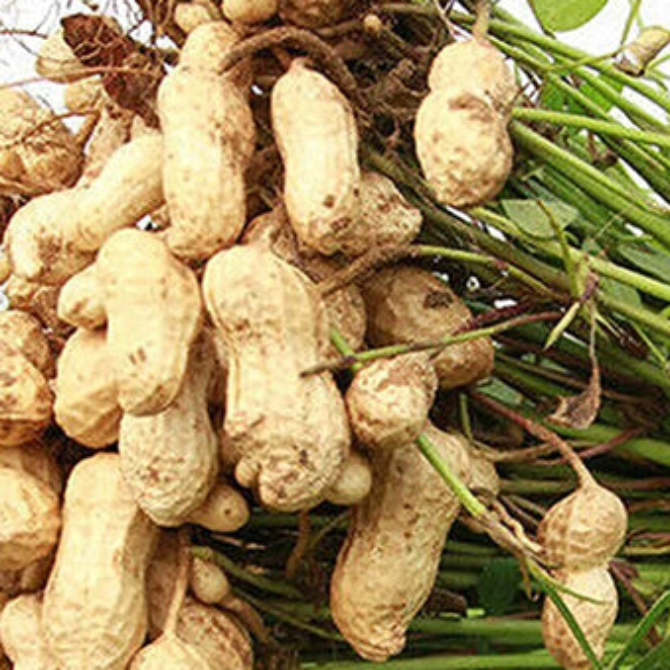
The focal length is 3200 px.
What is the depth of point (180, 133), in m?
0.48
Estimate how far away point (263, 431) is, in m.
0.47
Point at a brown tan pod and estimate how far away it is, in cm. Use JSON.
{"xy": [275, 378], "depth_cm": 47.6}
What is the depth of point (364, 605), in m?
0.51
